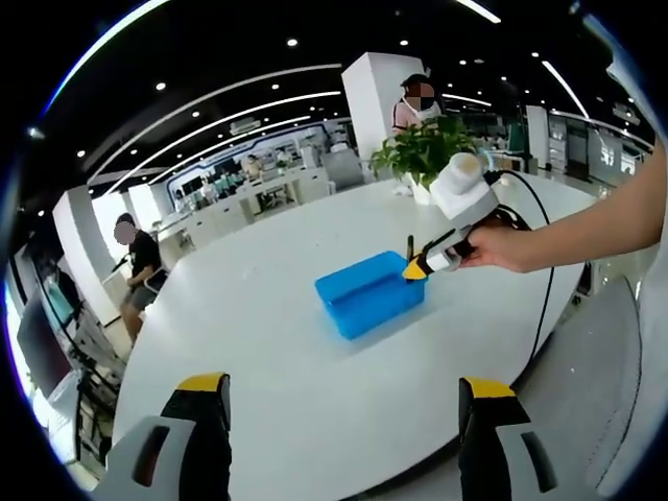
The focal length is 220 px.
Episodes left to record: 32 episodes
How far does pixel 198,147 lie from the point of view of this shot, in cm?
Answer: 401.4
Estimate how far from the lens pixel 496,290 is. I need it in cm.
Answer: 34.7
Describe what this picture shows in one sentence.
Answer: In a large office, a person's arm holds a white gripper device with yellow-and-black tips at a blue plastic container on a white table, with a leafy green plant behind it and other people in the background.
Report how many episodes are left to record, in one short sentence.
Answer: There are 32 episodes left to record.
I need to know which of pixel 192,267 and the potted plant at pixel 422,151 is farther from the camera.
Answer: pixel 192,267
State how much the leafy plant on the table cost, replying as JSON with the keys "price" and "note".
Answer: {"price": null, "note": "The price can't be told from the photo."}
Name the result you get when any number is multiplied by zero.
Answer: Always zero.
